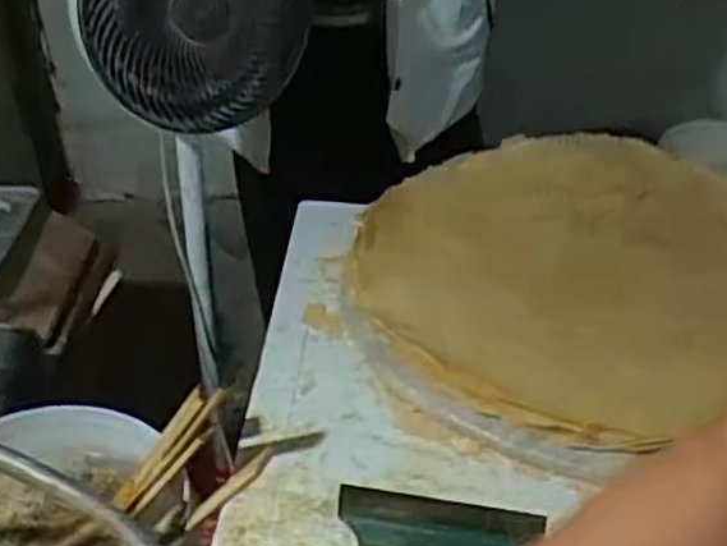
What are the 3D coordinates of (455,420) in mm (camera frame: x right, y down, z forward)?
(96, 158, 948)

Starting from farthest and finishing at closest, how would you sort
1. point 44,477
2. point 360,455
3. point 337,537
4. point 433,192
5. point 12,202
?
1. point 12,202
2. point 433,192
3. point 360,455
4. point 337,537
5. point 44,477

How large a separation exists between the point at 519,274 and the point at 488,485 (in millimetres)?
326

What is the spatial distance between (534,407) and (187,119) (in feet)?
1.85

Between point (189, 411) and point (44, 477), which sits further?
point (189, 411)

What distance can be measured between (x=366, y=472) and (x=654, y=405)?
326 millimetres

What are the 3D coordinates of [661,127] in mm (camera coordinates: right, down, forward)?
(659, -313, 2130)

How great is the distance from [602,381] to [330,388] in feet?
0.98

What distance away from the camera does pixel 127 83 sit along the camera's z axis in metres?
1.13

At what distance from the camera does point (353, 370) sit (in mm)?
1035

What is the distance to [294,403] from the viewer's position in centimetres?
98.1

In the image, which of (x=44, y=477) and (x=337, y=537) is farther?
(x=337, y=537)

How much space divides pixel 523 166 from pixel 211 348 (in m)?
0.61

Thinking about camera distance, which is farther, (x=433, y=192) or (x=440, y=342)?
(x=433, y=192)

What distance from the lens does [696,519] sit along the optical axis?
37.9 cm

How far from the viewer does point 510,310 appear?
3.508ft

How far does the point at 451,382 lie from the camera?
0.97 m

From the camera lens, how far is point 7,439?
3.104 ft

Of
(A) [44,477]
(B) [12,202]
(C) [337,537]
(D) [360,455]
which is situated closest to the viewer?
(A) [44,477]

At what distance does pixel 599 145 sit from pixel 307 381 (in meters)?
0.60

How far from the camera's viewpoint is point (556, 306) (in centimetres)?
108.7

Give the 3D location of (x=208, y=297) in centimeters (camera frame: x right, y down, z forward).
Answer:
(-24.9, 4.2, 143.0)

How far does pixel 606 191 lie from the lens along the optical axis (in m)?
1.28
